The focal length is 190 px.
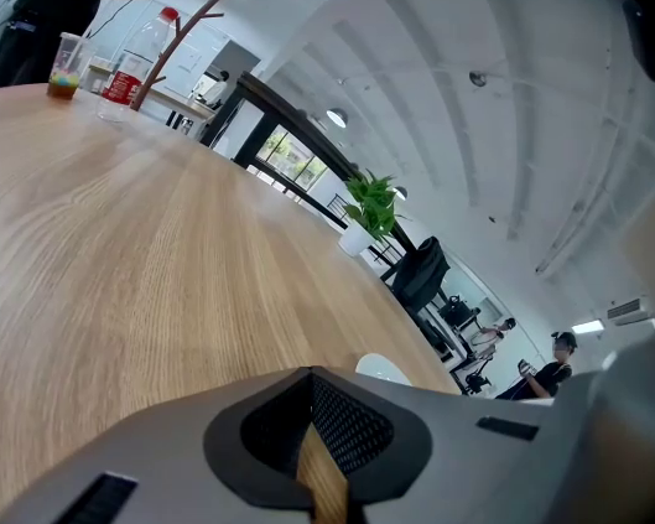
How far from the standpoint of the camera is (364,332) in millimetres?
267

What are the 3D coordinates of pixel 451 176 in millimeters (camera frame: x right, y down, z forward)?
(3110, -2170, 4152)

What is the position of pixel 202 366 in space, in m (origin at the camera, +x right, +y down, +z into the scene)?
(-0.068, 0.056, 0.080)

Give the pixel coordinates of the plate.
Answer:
[386,368]

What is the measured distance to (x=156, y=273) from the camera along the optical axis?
3.77 inches

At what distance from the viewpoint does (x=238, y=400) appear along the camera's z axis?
0.058 metres

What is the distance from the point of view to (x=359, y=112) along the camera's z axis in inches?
167.59

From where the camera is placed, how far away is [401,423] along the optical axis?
0.151 feet

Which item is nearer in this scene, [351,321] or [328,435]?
[328,435]

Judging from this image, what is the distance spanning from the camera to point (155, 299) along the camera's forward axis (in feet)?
0.276

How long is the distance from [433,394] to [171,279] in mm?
160

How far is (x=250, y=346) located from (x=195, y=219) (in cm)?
14.5

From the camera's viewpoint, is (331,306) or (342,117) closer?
(331,306)

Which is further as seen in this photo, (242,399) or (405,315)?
(405,315)

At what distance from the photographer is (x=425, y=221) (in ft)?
16.731

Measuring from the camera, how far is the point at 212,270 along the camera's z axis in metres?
0.139

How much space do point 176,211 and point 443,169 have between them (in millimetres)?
5526

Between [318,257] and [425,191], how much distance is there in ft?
19.304
